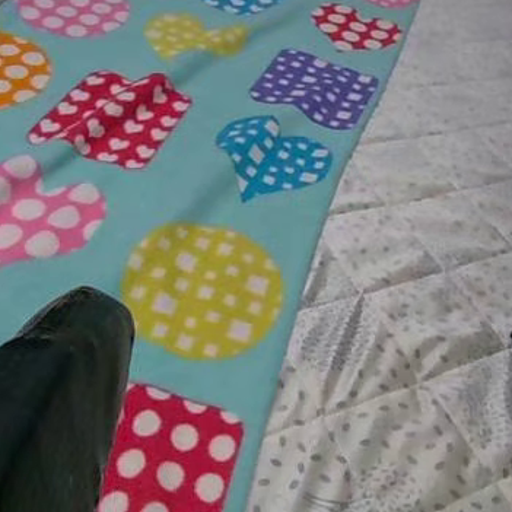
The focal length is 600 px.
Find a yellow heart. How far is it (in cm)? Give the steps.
Position in the image: (174, 35)
Endpoints: (146, 36), (245, 36)
Span in the image = 245 - 146 = 99 px
Actual span ~ 12.5 cm
Depth = focal length * actual span / span in the image = 600 * 12.5 / 99 = 75.8 cm
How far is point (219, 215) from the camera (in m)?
0.555
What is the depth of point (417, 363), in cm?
50.3
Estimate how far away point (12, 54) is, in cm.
64.3
